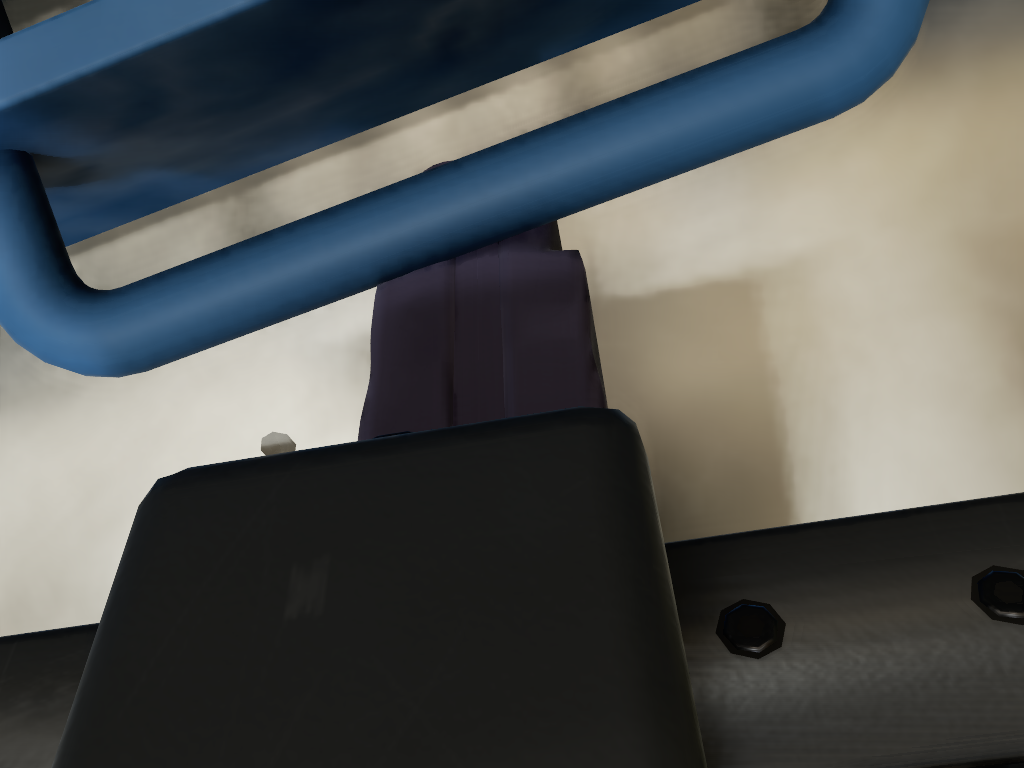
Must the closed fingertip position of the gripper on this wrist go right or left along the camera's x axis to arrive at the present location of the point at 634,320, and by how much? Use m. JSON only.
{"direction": "right", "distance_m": 0.029}

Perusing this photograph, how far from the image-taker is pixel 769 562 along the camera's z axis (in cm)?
7.2

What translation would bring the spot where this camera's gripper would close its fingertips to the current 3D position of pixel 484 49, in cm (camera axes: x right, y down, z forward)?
(-0.1, -2.9, -0.1)

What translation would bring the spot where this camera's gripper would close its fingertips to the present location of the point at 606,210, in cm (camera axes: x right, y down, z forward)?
(2.3, -1.2, 4.8)

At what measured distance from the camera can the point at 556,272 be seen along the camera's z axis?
120mm

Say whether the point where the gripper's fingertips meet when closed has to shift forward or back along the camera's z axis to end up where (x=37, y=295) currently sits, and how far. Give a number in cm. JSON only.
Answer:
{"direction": "back", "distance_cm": 3.0}

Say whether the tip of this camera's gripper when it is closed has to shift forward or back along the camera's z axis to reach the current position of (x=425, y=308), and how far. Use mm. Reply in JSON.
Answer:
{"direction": "back", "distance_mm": 37}

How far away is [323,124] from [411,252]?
0.178 feet

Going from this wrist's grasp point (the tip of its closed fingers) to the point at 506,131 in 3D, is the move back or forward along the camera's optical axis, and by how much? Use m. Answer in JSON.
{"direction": "forward", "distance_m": 0.050}

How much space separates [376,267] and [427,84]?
0.054 m

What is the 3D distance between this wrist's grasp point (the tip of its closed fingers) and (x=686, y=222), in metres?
0.062

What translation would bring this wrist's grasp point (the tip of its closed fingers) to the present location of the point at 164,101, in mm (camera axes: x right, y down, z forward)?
(-45, -13, -26)

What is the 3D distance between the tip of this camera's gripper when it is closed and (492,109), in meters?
0.061

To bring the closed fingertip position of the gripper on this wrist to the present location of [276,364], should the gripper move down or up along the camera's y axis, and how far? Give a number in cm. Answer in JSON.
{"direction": "down", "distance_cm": 2.1}

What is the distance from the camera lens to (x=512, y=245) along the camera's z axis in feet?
0.414

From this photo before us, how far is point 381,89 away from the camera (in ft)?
0.515

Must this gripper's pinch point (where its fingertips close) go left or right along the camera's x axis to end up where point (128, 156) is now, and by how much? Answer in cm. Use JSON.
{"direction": "left", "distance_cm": 5.6}

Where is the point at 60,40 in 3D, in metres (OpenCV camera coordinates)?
(-0.054, -0.041, 0.114)

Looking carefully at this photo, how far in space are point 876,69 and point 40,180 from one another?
0.112 m

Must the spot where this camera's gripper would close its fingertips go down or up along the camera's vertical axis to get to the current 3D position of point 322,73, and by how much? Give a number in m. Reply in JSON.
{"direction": "up", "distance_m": 0.021}
